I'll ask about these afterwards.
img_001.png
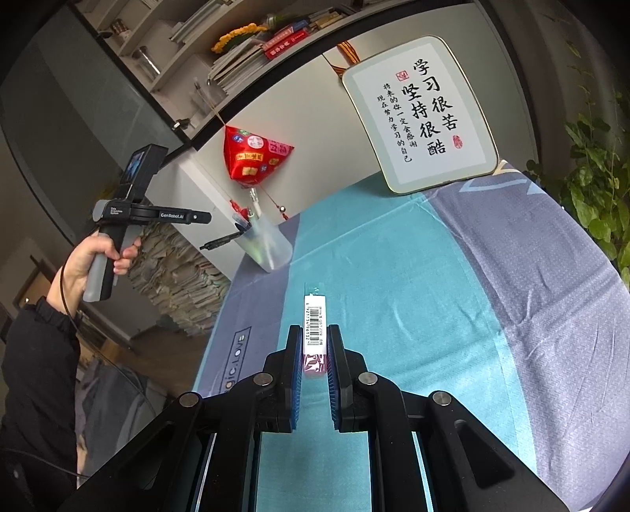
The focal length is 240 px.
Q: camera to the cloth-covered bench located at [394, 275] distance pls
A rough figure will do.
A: 27cm or so.
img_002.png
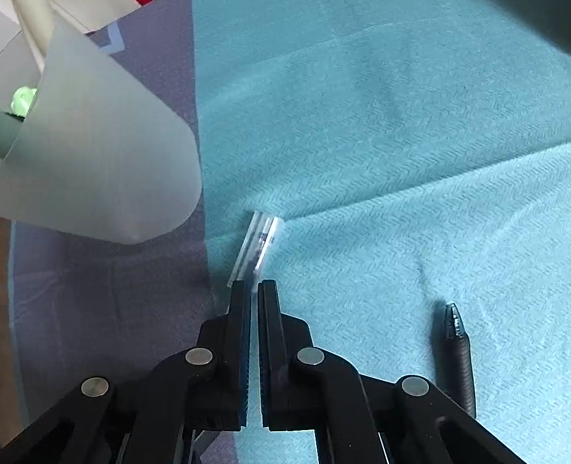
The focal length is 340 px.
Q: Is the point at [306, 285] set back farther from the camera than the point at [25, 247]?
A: nope
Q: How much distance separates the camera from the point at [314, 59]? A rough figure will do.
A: Maybe 15cm.
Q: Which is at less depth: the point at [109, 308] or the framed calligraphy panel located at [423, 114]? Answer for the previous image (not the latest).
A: Pretty sure it's the framed calligraphy panel located at [423, 114].
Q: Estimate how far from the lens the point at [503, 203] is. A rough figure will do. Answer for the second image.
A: The depth is 11cm.
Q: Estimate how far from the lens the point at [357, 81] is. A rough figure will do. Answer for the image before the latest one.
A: The depth is 31cm.
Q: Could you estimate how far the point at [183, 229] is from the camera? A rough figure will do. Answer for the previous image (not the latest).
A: 83cm.
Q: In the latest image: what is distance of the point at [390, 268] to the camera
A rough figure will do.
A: The point at [390, 268] sits about 12cm away.
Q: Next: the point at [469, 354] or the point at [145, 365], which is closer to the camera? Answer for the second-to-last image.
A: The point at [469, 354], I think.
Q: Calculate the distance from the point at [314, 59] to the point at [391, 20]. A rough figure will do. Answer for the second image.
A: That's roughly 5cm.
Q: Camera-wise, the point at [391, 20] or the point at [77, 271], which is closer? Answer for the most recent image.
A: the point at [391, 20]
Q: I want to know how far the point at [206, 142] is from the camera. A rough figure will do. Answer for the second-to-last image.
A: 66cm from the camera.
